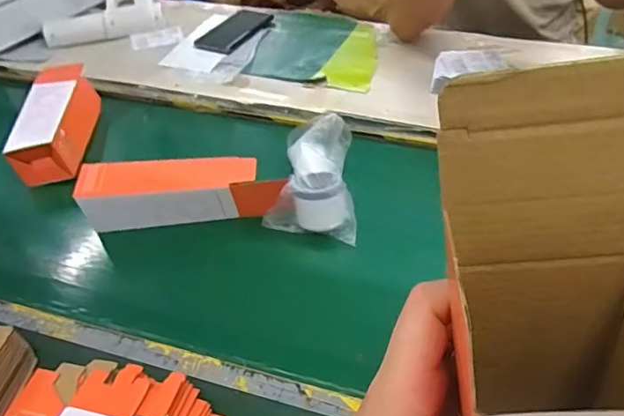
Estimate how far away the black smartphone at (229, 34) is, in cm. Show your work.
Opposite edges: (194, 46), (273, 15)
Actual size across the line of sight: about 15.5 cm
Size in pixels = sqrt((273 - 194)^2 + (46 - 15)^2) = 85 px
Focal length: about 530 px
Distance from the camera = focal length * actual size / size in pixels = 530 * 15.5 / 85 = 96.6 cm
